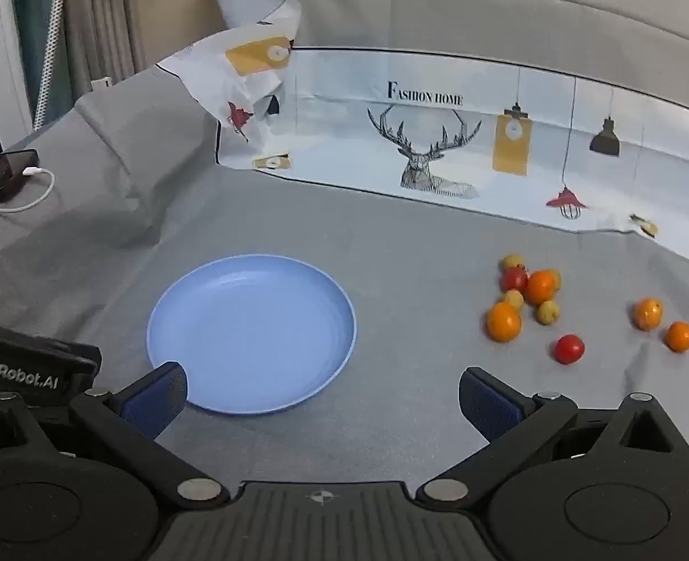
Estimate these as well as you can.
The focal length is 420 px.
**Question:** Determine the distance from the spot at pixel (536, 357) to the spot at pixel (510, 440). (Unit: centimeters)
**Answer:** About 35.3cm

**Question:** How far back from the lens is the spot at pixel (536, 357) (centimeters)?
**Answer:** About 38.3cm

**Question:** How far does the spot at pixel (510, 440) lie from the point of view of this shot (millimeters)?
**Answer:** About 72mm

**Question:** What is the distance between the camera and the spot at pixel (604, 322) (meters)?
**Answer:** About 0.414m

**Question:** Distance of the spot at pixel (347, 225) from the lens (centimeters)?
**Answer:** About 53.8cm

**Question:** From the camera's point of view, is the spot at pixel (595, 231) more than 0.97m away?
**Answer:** No

